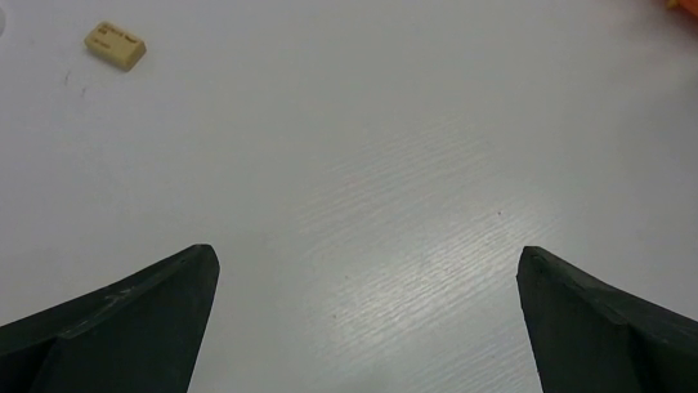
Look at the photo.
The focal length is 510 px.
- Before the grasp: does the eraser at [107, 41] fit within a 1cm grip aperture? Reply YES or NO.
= NO.
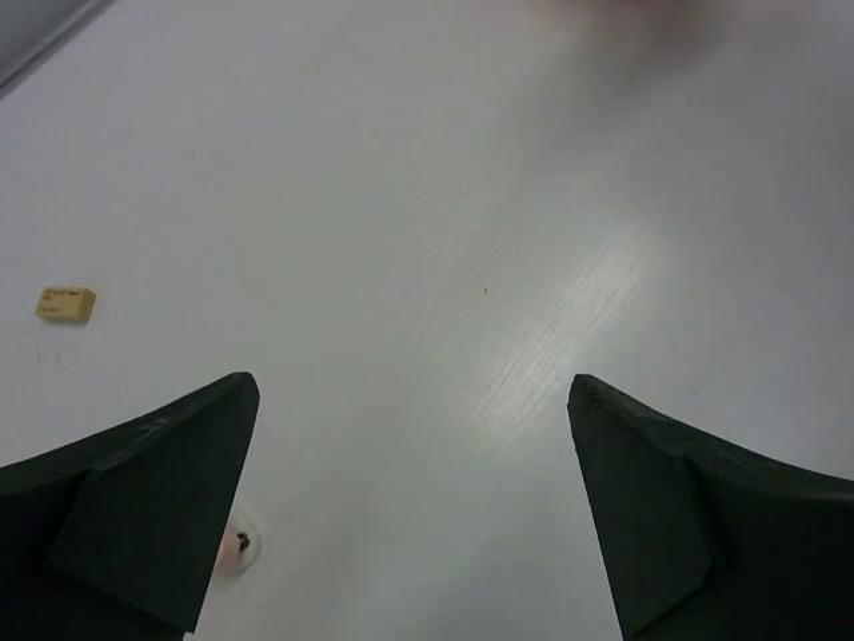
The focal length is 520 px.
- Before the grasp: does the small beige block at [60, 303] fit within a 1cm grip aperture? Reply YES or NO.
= NO.
